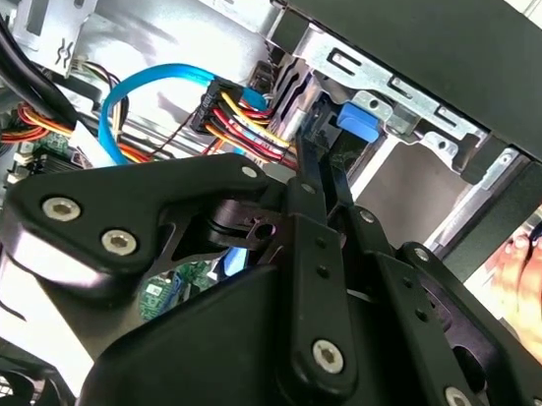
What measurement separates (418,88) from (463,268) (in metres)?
0.087

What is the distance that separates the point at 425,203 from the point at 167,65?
0.153 meters

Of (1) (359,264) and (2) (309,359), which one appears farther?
(1) (359,264)

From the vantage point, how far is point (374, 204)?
27.9cm

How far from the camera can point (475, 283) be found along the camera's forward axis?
41.9 cm

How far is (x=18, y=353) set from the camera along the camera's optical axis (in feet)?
1.183

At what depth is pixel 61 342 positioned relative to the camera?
0.225 ft

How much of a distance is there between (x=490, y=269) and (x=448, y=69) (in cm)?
34.7

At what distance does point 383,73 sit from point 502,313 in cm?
38.3

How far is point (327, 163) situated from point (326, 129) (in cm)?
1.8

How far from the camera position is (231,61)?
291 mm

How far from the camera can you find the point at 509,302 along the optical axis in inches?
15.23

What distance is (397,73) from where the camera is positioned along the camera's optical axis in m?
0.134

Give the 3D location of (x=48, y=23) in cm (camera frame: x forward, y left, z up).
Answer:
(22.1, 12.7, 10.3)

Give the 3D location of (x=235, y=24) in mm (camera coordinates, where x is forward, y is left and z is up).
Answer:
(277, 26, 129)

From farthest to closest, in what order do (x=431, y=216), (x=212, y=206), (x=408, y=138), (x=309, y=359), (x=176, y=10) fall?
(x=176, y=10) > (x=431, y=216) > (x=408, y=138) > (x=212, y=206) > (x=309, y=359)

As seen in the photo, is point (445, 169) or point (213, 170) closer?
point (213, 170)

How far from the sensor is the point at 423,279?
0.107m

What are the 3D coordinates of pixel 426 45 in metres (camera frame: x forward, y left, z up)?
(0.126, -0.052, 0.053)

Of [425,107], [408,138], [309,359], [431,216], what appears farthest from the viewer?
[431,216]

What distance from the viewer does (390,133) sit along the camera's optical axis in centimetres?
15.9

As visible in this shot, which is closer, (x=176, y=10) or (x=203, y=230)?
(x=203, y=230)

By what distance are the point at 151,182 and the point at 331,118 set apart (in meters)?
0.092
